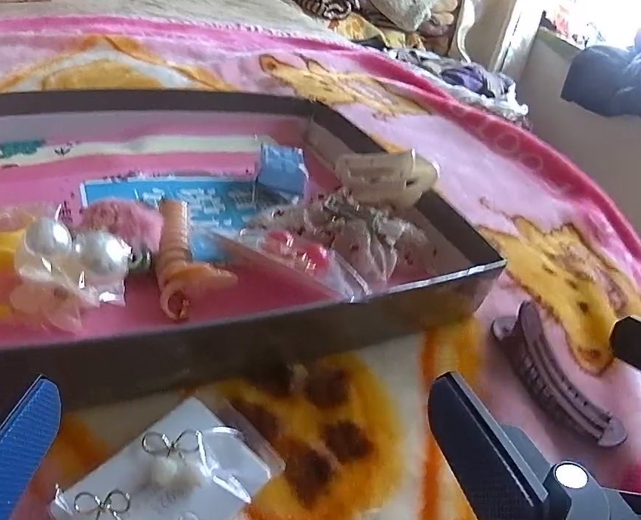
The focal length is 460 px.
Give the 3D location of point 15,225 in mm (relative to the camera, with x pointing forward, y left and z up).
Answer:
(180, 142, 16)

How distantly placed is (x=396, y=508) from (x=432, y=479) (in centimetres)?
2.3

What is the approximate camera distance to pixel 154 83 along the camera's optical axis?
405 mm

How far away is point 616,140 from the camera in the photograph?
1370 mm

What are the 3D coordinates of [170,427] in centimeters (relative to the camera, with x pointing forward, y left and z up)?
(13.6, 4.7, -5.5)

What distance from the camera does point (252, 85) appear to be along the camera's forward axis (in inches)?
19.39

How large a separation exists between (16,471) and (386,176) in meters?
0.25

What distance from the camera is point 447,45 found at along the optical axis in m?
1.73

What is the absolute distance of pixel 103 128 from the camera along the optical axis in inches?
11.51

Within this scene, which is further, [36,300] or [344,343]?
[344,343]

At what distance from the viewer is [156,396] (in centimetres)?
15.7

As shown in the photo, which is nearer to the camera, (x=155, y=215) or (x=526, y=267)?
(x=155, y=215)

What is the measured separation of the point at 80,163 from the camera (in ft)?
0.85

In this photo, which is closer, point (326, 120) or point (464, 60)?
point (326, 120)

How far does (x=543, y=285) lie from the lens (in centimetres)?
30.7

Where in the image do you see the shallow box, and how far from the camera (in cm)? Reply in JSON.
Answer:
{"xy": [123, 368], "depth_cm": 13.6}

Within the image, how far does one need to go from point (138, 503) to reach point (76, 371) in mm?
47

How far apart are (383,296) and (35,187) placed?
0.664 feet

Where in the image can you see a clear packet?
[161,486]
